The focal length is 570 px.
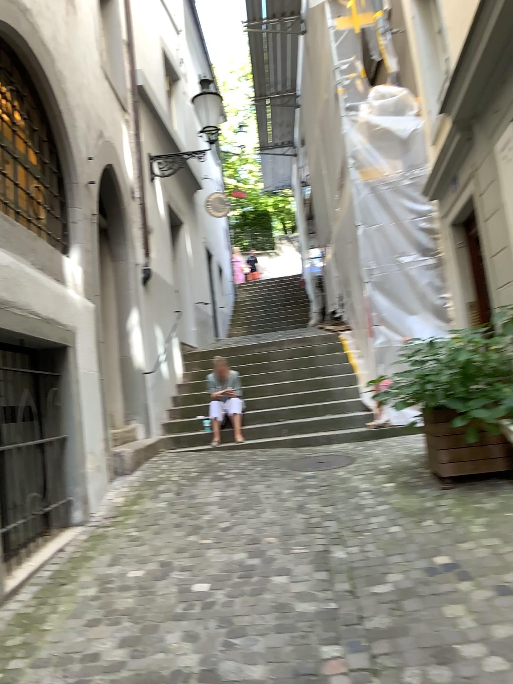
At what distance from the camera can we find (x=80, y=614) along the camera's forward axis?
2.86 m

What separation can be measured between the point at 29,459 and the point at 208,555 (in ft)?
5.11

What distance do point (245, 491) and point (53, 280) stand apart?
7.67 ft

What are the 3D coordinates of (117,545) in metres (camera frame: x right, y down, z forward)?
(-0.94, 1.38, 3.85)

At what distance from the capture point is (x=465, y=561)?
2.86 meters

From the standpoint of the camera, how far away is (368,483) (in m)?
4.49

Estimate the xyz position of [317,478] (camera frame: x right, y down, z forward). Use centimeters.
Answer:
(52, 119, 490)

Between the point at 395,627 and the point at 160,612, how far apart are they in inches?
44.6

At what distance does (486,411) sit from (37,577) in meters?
3.10

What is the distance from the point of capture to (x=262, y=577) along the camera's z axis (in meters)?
3.06

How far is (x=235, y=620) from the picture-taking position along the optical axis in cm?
262

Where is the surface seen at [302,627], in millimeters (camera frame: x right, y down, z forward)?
(194, 1257, 2490)

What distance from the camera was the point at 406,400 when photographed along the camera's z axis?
13.3 ft

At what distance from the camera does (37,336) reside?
4.08m

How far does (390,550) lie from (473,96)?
324cm

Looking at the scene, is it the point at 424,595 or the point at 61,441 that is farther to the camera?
the point at 61,441

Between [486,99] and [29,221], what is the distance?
3510 millimetres

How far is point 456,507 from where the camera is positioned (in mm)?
3598

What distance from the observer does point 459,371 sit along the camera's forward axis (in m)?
4.02
